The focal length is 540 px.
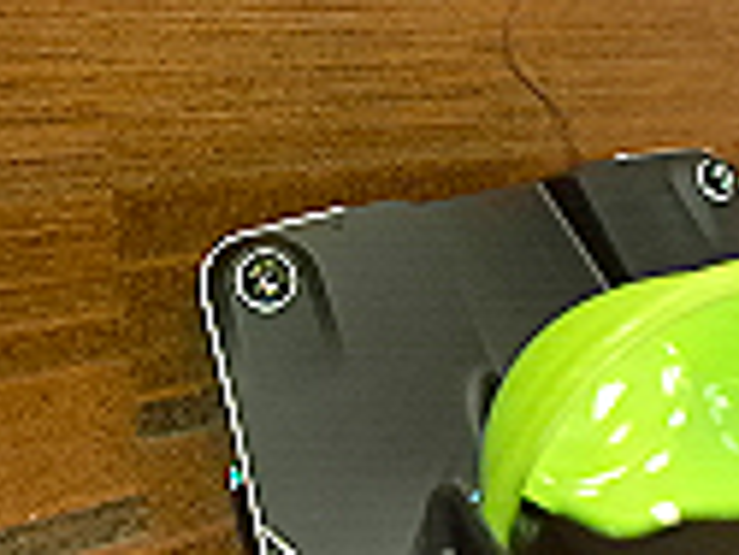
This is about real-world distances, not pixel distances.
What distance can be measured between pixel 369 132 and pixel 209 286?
49.3 cm

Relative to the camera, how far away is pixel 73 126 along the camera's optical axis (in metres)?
0.778

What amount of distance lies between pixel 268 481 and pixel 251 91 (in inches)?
25.01

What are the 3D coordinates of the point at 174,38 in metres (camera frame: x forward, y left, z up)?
(0.851, 0.306, 0.377)

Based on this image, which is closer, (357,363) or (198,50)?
(357,363)

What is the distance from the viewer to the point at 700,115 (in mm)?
1072

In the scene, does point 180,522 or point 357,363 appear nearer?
point 357,363

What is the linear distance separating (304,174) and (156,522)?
0.516 meters

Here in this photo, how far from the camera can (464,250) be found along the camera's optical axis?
1.795 feet

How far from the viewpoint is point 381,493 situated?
17.39 inches

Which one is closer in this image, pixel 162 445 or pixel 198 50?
pixel 162 445

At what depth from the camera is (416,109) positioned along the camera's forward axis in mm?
913

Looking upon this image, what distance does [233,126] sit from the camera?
0.830m

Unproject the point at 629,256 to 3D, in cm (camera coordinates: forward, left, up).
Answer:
(56.3, -27.7, 2.2)

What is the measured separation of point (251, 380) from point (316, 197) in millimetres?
423

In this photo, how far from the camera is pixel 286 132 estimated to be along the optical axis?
84.7 cm

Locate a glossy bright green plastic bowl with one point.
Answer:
[694,404]

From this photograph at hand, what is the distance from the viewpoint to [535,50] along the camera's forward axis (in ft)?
3.348
